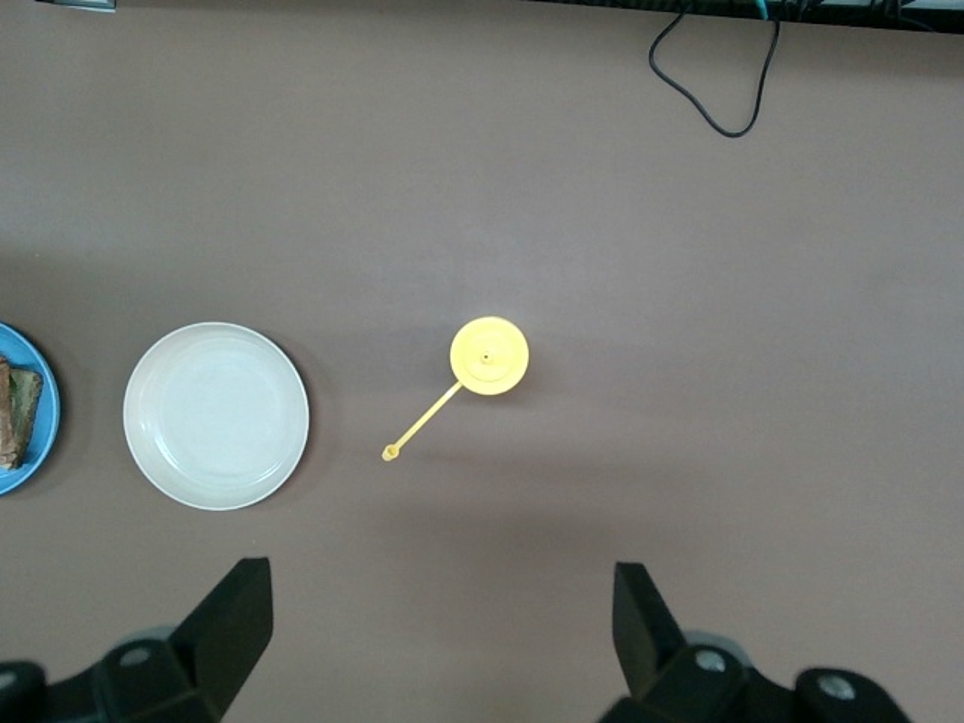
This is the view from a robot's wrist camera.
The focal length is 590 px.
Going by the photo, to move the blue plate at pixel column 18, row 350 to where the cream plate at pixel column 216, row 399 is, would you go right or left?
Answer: right
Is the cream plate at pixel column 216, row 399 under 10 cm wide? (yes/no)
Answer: no
